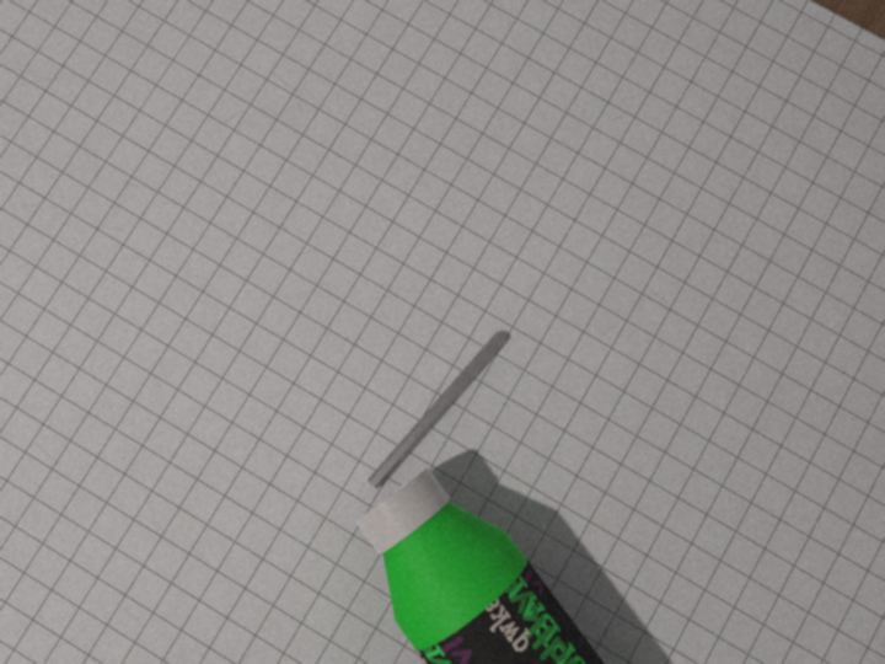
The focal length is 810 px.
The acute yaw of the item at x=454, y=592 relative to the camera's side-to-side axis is 53 degrees.
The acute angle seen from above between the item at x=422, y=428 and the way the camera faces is 40 degrees.
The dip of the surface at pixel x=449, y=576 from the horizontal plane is 26 degrees.
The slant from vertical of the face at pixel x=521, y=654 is 78 degrees.
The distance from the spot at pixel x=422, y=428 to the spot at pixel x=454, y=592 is 7 cm.
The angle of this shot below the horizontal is 83 degrees.
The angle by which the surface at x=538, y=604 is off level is 52 degrees.
